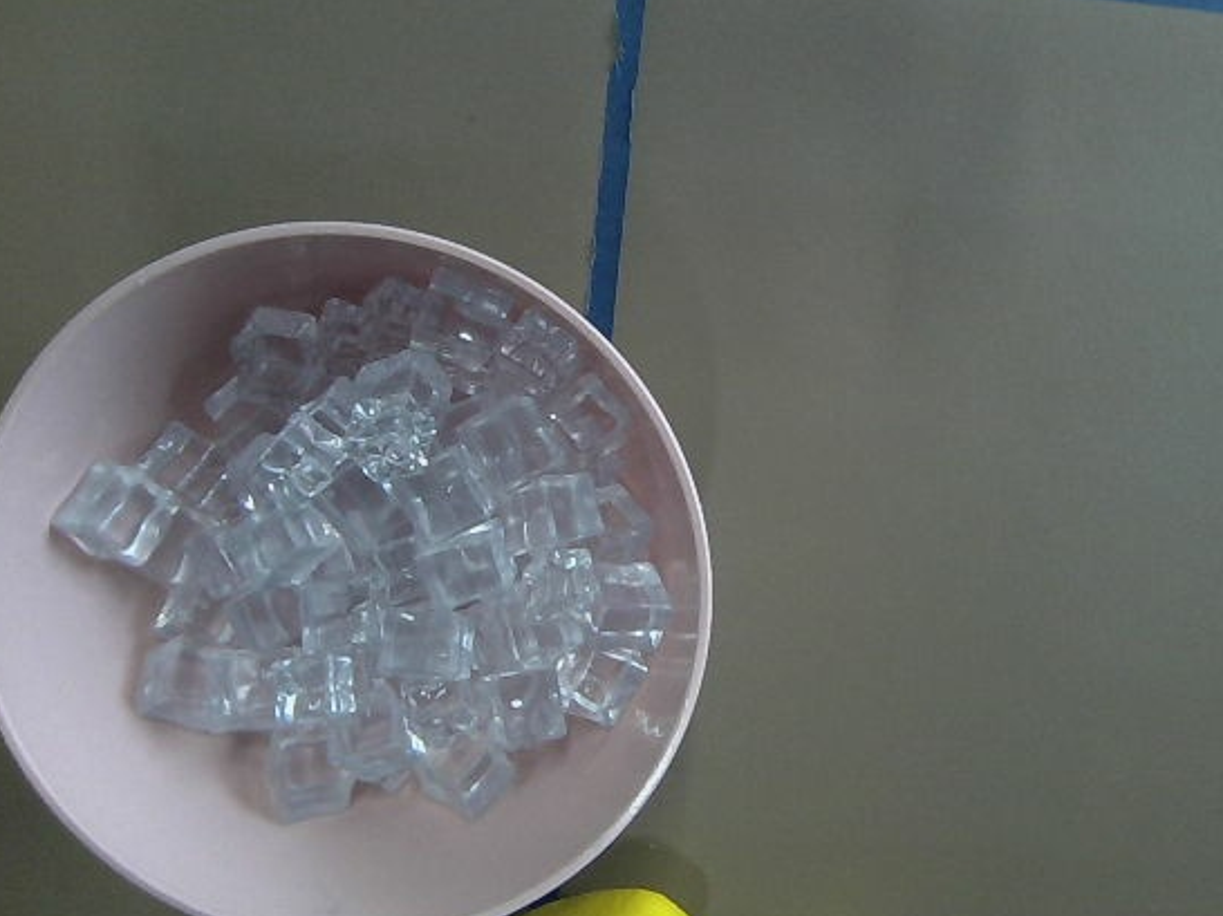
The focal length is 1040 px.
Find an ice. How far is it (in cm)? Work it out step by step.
Pixel: (310, 787)
Edges: (268, 779), (336, 765)
Apparent span = sqrt((336 - 268)**2 + (779 - 765)**2) = 69 px
Physical span ~ 2.3 cm
Depth = focal length * physical span / apparent span = 1040 * 2.3 / 69 = 34.7 cm
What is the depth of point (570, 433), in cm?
31.7
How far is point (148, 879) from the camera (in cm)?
28.8
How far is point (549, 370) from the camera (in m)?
0.308
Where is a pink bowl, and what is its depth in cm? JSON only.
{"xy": [160, 798], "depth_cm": 31.3}
